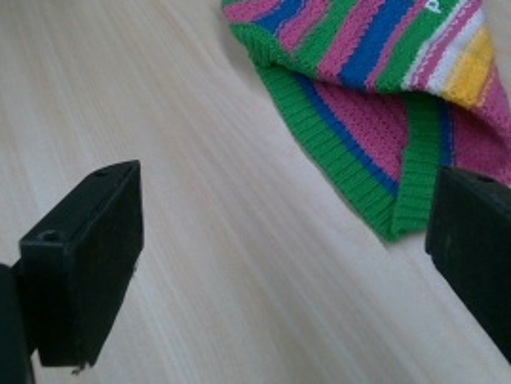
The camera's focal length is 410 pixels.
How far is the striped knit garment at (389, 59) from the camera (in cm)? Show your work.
Physical span ≈ 12.7 cm
Edges: (283, 117), (482, 9)
Span in pixels = sqrt((482 - 283)^2 + (117 - 9)^2) = 226 px
Depth = focal length * physical span / span in pixels = 410 * 12.7 / 226 = 23.0 cm
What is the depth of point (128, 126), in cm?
23.2
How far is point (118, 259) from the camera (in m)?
0.082
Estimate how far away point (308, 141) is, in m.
0.209
